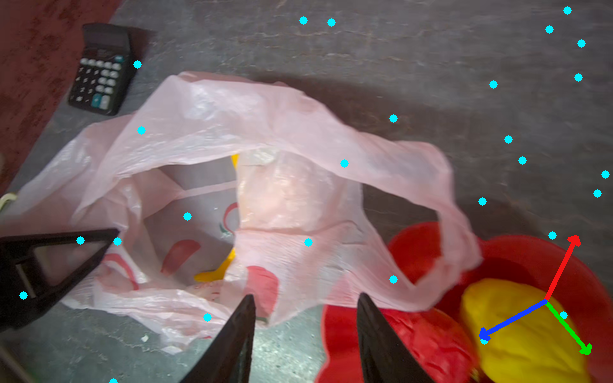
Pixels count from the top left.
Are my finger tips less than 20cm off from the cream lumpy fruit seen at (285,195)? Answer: yes
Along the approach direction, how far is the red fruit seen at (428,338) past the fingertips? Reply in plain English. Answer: For the fingertips to be even with the red fruit seen at (428,338), the arm must advance 3.1cm.
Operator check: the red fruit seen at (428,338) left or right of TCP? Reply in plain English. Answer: From the hand's current position, the red fruit seen at (428,338) is to the right.
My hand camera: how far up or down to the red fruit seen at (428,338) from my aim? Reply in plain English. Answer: In the gripper's own frame, the red fruit seen at (428,338)'s up/down displacement from the approach line is 7.6cm down.
